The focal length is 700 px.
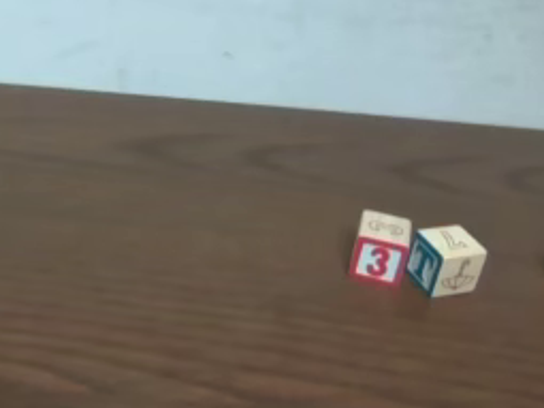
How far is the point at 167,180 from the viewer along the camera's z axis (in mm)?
489

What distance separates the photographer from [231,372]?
1.112 feet

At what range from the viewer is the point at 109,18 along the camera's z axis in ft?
1.857

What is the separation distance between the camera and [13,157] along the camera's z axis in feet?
1.596

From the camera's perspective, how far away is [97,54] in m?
0.580

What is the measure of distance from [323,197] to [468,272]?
12.2cm

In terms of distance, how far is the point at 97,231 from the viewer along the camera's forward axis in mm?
423

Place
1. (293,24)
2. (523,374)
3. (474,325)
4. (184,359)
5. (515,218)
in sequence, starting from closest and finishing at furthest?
(184,359)
(523,374)
(474,325)
(515,218)
(293,24)

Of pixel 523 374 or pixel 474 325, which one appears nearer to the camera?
pixel 523 374

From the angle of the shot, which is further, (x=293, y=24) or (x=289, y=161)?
(x=293, y=24)

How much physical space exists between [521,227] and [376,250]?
0.474ft

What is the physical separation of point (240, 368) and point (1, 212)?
194 millimetres

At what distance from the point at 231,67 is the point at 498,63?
227 mm

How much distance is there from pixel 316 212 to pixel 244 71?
0.178 metres

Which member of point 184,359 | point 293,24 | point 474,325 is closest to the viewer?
point 184,359

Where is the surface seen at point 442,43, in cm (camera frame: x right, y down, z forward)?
(14.1, -13.4, 60.3)

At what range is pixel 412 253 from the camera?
42.1cm

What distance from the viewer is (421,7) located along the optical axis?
0.586m

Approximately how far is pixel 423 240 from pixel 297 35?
0.248 metres

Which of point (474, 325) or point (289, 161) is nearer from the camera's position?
point (474, 325)

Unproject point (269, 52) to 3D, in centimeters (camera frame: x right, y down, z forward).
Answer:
(-0.4, -12.8, 59.4)

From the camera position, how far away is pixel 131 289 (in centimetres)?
38.2

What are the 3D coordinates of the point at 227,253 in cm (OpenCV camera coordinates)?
(-2.9, 3.0, 42.3)
